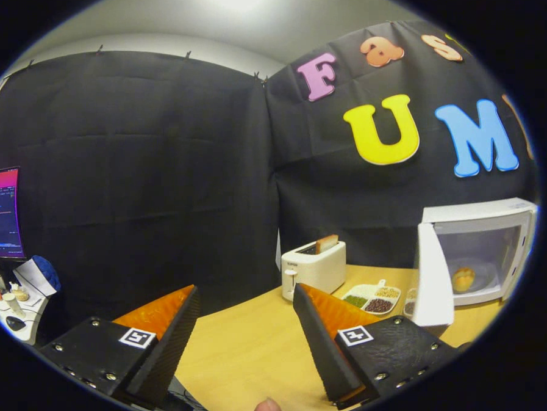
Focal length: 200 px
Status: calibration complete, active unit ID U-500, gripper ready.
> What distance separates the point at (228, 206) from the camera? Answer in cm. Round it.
85
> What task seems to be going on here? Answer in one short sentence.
A gripper seems to be handling food around kitchen appliances on a table.
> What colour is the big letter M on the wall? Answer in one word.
Blue
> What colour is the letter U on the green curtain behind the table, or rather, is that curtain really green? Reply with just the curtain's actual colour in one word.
Black
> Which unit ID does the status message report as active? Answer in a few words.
Unit ID U-500
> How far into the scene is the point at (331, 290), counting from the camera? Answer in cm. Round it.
51
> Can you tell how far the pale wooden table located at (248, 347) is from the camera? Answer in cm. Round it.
32
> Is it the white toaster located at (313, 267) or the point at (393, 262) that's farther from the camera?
point at (393, 262)
